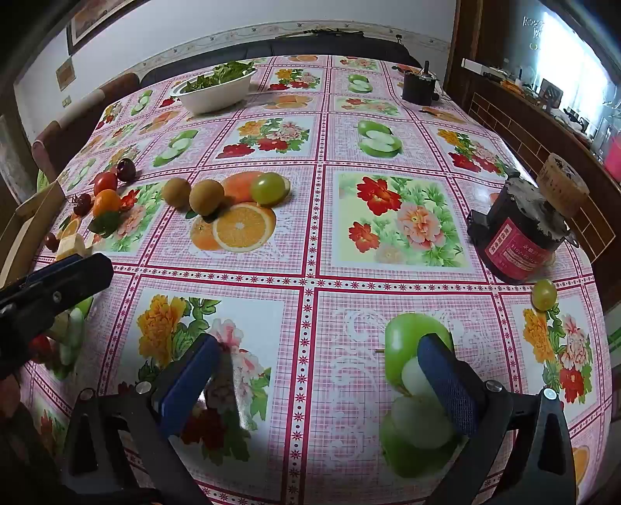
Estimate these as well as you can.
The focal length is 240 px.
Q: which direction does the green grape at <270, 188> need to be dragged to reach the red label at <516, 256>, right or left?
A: right
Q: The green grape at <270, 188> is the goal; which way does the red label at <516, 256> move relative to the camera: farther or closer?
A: farther
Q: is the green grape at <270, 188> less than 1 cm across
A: no
